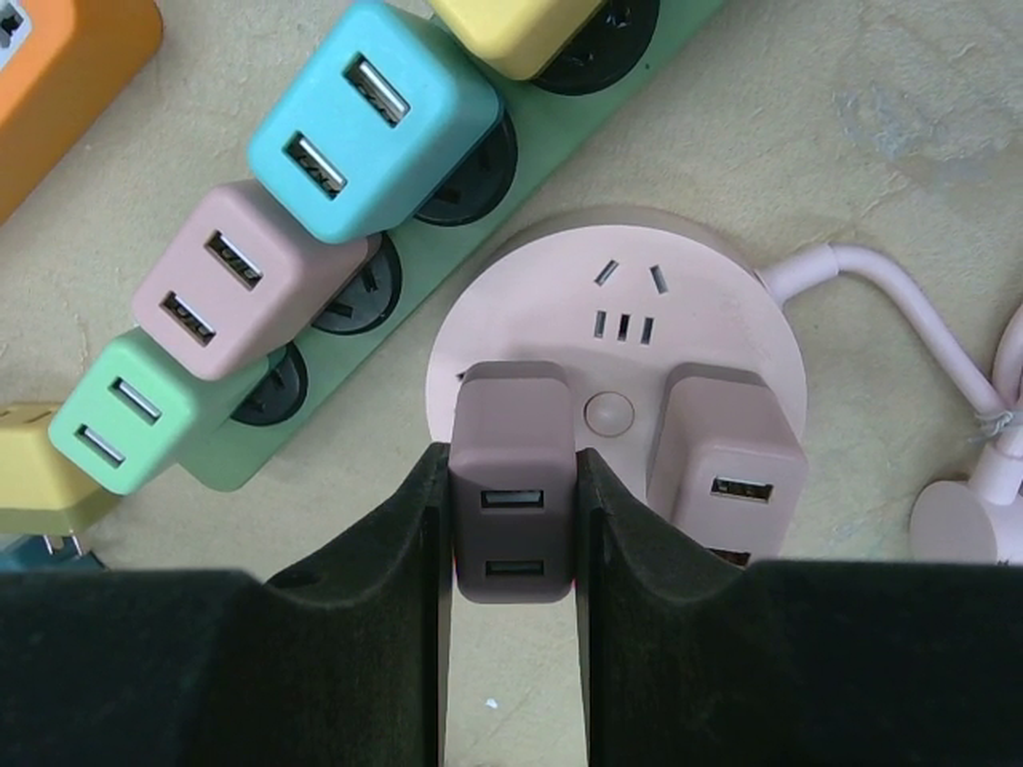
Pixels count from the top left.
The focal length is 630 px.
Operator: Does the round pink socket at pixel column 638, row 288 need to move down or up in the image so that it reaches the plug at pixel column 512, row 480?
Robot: Down
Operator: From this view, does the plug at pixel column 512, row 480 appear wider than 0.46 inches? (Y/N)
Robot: Y
